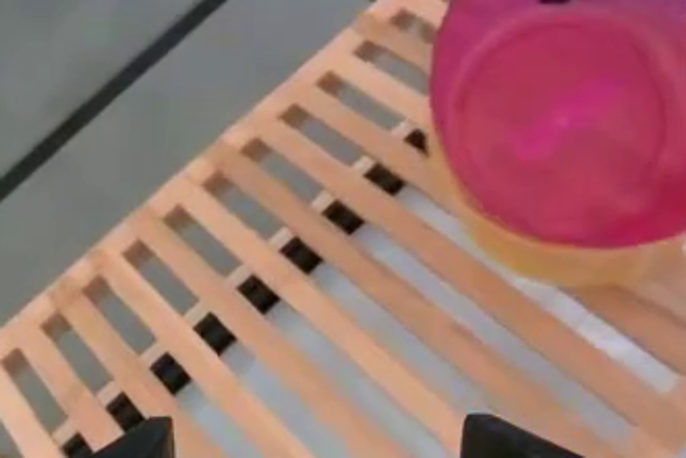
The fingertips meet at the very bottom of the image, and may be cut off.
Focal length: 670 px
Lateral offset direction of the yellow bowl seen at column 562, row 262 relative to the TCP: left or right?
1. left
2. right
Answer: 2
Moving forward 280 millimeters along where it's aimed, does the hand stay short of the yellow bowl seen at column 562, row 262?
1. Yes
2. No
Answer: 2
